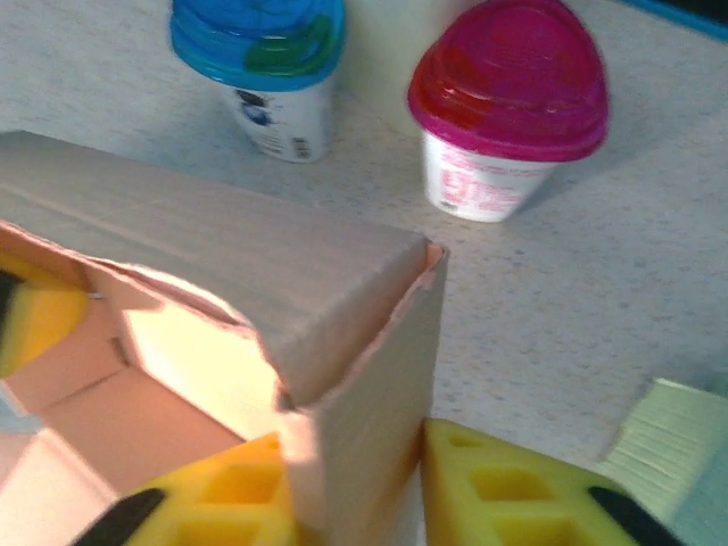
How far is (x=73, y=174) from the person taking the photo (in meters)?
0.101

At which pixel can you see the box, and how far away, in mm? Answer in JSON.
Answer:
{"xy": [284, 262], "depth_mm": 66}

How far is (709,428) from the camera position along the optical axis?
0.218 m

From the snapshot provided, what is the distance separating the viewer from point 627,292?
0.922 ft

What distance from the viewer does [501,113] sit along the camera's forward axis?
202 millimetres

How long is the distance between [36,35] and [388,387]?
48.2cm

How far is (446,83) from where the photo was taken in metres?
0.208

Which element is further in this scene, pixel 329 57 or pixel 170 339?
pixel 329 57

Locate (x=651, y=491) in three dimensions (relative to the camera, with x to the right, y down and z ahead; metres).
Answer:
(0.139, 0.104, 0.215)

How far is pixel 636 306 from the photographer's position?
0.910 feet

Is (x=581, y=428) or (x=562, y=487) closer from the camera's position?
(x=562, y=487)

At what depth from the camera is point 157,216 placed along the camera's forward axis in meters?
0.080

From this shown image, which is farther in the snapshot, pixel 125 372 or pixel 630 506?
pixel 125 372

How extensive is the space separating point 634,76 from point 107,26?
0.441 metres

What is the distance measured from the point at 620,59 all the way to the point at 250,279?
403 mm

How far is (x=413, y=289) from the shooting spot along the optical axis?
73 mm

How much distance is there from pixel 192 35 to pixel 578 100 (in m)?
0.195

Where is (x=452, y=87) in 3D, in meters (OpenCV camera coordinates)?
(0.040, -0.089, 0.207)
